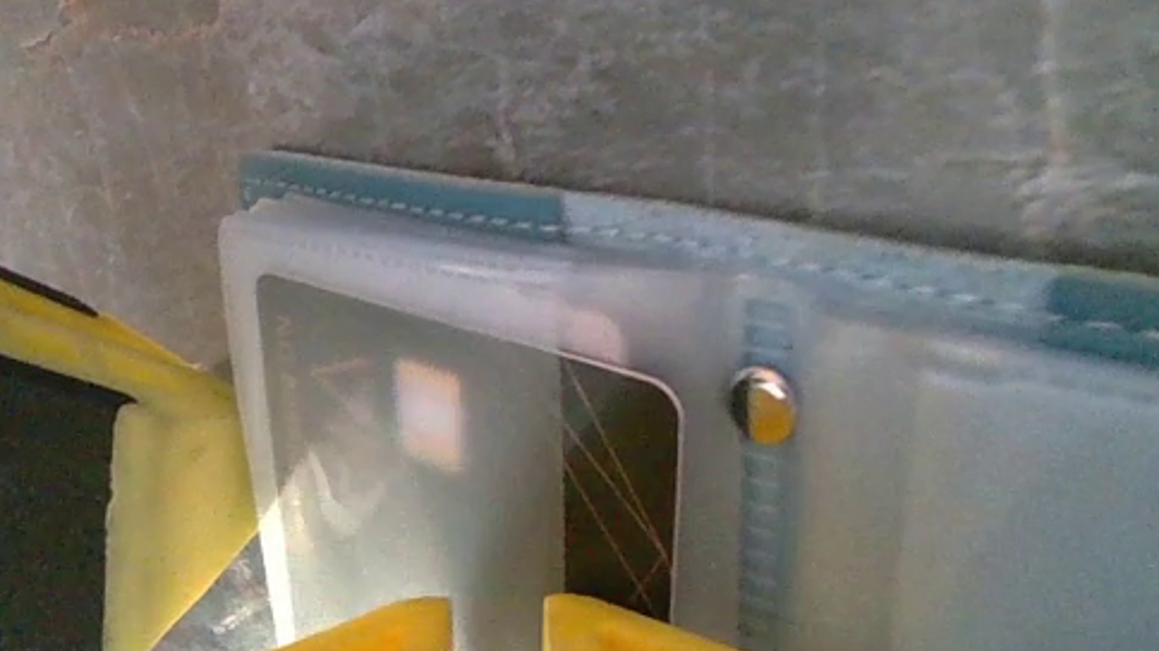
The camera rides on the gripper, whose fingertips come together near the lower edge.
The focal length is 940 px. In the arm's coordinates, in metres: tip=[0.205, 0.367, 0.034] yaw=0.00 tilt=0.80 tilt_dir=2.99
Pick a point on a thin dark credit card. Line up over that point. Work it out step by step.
Thin dark credit card: at (403, 415)
Where the gripper would land: (538, 612)
Offset right in the image ~ -0.018 m
Offset up in the image ~ 0.017 m
Image right, in the arm's axes = (cos(yaw), sin(yaw)) = (cos(0.00), sin(0.00)) = (1.000, 0.000)
Image up, in the arm's axes = (-sin(yaw), cos(yaw)) = (0.000, 1.000)
Move = offset right * image right + offset up * image up = -0.018 * (1.000, 0.000) + 0.017 * (0.000, 1.000) = (-0.018, 0.017) m
Goal = tip + move = (0.205, 0.367) + (-0.018, 0.017) = (0.187, 0.384) m
Distance to move = sqrt((-0.018)**2 + 0.017**2) = 0.025 m
Lined up to begin with (within 0.02 m)? 0.025 >= 0.02, so no
